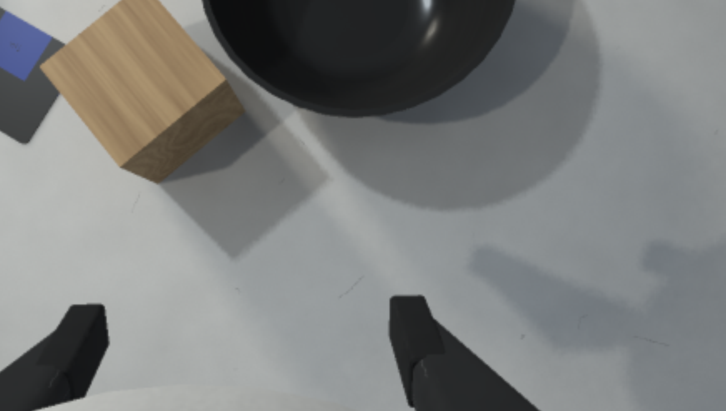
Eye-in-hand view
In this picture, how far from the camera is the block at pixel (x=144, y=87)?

Along the camera's viewing axis, the block at pixel (x=144, y=87) is 252 millimeters out.

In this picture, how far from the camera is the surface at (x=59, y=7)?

Along the camera's viewing axis, the surface at (x=59, y=7) is 310 millimeters out.

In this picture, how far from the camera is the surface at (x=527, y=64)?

Along the camera's viewing axis, the surface at (x=527, y=64) is 316 millimeters out.

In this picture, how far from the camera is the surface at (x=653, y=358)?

Along the camera's viewing axis, the surface at (x=653, y=358) is 306 millimeters out.

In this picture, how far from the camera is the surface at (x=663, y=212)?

Along the camera's viewing axis, the surface at (x=663, y=212) is 312 millimeters out.

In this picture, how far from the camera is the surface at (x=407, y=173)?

Along the camera's viewing axis, the surface at (x=407, y=173) is 309 millimeters out.

